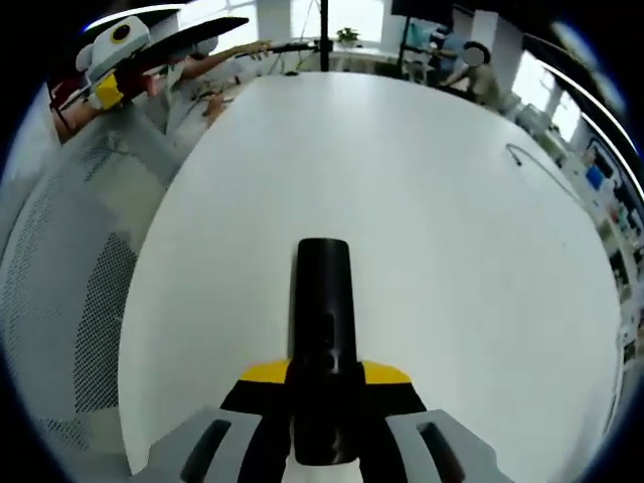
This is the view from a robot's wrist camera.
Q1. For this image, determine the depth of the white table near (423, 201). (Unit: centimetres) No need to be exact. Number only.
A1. 19

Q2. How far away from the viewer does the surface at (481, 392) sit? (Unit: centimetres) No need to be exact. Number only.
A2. 11

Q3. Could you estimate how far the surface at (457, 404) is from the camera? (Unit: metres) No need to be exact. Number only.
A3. 0.11

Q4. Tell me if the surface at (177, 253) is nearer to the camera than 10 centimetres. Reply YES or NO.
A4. NO

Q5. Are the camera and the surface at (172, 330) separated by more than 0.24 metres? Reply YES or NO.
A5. NO

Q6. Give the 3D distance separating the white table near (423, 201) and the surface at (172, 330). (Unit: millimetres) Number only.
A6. 255

